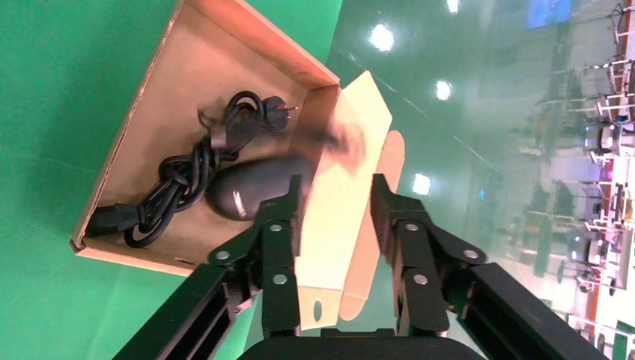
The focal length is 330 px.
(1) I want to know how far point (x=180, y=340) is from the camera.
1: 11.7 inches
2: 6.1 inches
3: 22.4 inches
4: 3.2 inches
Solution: 4
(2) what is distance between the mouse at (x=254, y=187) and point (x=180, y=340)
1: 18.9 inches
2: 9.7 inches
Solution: 2
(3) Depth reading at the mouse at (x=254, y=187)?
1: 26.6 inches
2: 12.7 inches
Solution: 2
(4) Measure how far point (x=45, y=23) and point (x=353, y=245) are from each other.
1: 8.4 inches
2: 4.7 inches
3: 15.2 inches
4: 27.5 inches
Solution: 3
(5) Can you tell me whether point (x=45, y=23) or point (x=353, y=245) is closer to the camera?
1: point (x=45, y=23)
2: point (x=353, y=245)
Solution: 1
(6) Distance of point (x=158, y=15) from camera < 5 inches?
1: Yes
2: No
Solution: 2
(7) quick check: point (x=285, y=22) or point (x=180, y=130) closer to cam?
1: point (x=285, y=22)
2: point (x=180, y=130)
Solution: 2
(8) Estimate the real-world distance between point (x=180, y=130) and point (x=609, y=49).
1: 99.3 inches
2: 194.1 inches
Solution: 2
